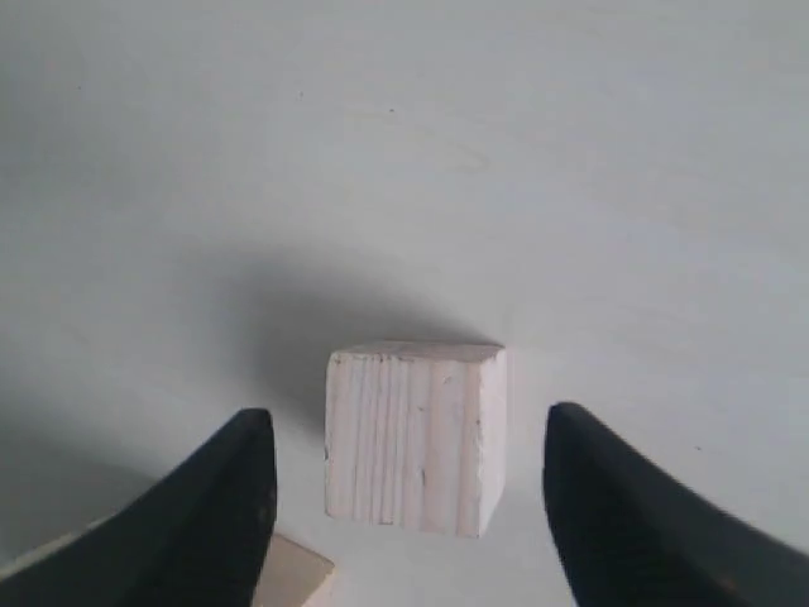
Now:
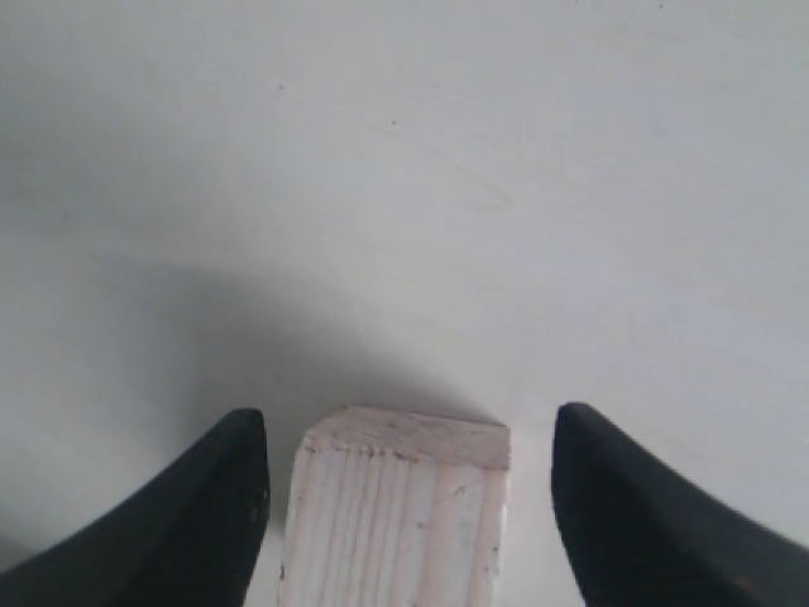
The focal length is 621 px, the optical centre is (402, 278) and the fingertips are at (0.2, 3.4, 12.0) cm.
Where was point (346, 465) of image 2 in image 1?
[364, 370]
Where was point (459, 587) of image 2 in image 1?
[454, 452]
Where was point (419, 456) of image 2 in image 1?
[415, 358]
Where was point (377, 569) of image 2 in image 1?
[393, 445]
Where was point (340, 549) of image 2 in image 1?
[366, 433]
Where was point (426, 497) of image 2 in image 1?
[423, 387]
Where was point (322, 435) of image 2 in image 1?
[345, 352]
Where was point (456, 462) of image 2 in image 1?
[444, 359]
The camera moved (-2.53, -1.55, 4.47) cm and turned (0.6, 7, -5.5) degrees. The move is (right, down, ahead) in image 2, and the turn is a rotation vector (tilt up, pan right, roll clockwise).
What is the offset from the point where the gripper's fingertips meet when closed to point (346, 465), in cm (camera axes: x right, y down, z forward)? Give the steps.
In image 1: (364, 370)
Lens distortion: small
Without the rotation = (364, 370) rotated by (-0.6, -7, 5.5) degrees = (278, 370)
Disparity in y = 370 - 465 = -95 px
Pixels from centre = 370 - 278 = 92 px
Depth = (focal length * move down - pixels from centre * move ahead) / disparity = (621 * (-1.55) - 92 * 4.47) / (-95) = (-962.55 - 411.24) / (-95) = -1373.79 / (-95) = 14.5 cm
Right of the camera = (x - centre x) * depth / focal length = (346 - 402) * 14.5 / 621 = -1.3 cm
Down from the camera = (y - centre y) * depth / focal length = (465 - 278) * 14.5 / 621 = 4.4 cm
Offset = (right, down, depth) - fingertips = (-1.3, 4.4, 14.5) - (0.2, 3.4, 12.0) = (-1.5, 1.0, 2.5) cm
Between the fingers? no
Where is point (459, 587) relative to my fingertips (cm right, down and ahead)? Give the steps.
In image 1: (454, 452)
Lens distortion: small
Without the rotation = (454, 452) rotated by (-0.6, -7, 5.5) degrees = (361, 459)
Disparity in y = 459 - 587 = -128 px
Pixels from centre = 459 - 278 = 181 px
Depth = (focal length * move down - pixels from centre * move ahead) / disparity = (621 * (-1.55) - 181 * 4.47) / (-128) = (-962.55 - 809.07) / (-128) = -1771.62 / (-128) = 13.8 cm
Right of the camera = (x - centre x) * depth / focal length = (459 - 402) * 13.8 / 621 = 1.3 cm
Down from the camera = (y - centre y) * depth / focal length = (587 - 278) * 13.8 / 621 = 6.9 cm
Offset = (right, down, depth) - fingertips = (1.3, 6.9, 13.8) - (0.2, 3.4, 12.0) = (1.1, 3.5, 1.8) cm
Between the fingers? no
